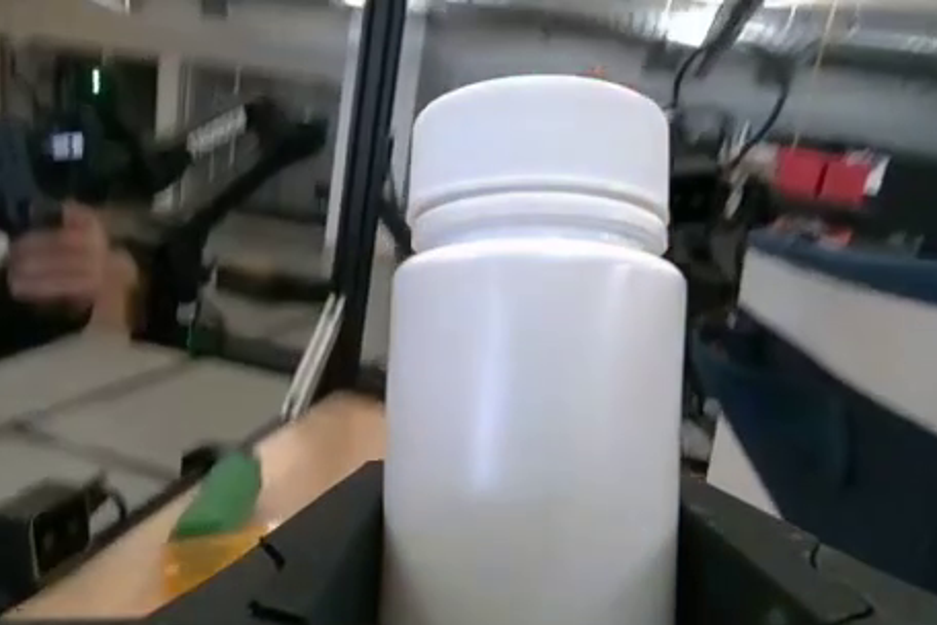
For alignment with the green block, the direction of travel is left.
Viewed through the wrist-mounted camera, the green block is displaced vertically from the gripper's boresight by 17.0 cm down.
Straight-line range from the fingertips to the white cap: 5.5 cm.
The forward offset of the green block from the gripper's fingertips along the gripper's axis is 26.9 cm.
